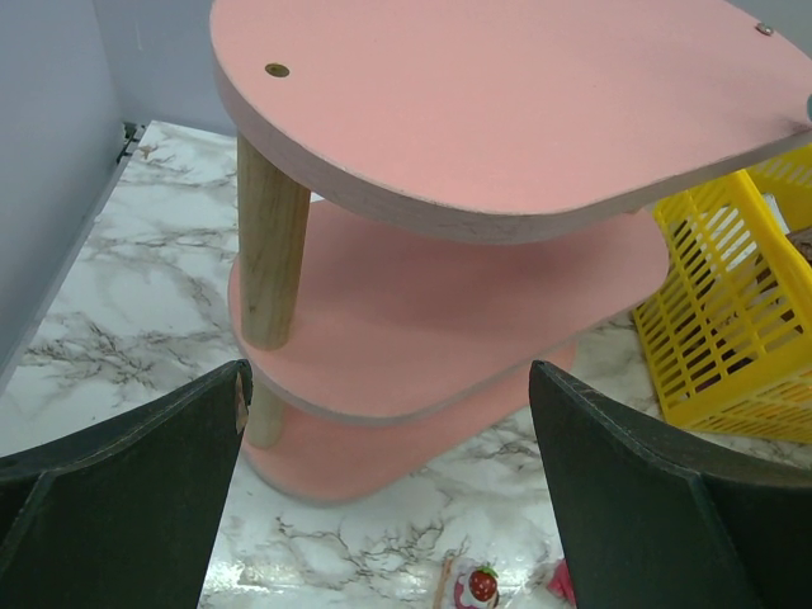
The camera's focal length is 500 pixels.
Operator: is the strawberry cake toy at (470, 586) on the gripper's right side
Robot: Yes.
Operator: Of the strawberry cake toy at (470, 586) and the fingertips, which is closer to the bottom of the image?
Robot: The strawberry cake toy at (470, 586).
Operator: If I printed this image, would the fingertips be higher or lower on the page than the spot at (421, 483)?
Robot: Higher.
